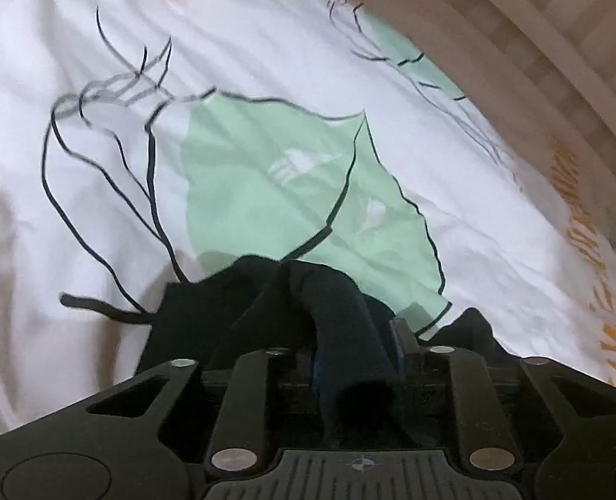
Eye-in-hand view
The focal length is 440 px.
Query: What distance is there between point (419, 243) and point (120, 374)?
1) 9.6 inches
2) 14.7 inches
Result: 1
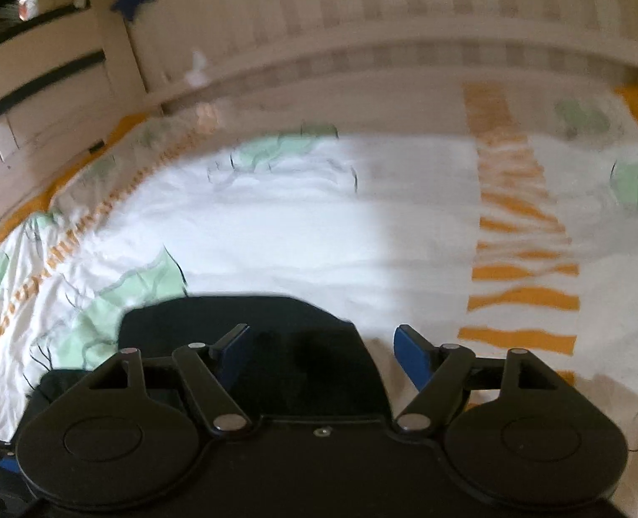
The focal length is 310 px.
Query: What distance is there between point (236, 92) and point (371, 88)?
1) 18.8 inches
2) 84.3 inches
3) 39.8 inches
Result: 1
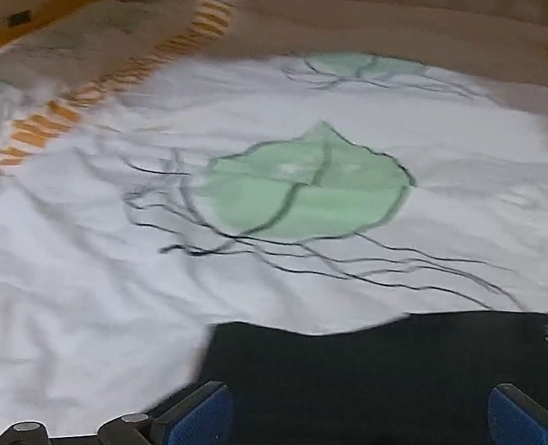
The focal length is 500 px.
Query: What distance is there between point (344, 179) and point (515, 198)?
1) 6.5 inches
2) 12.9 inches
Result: 1
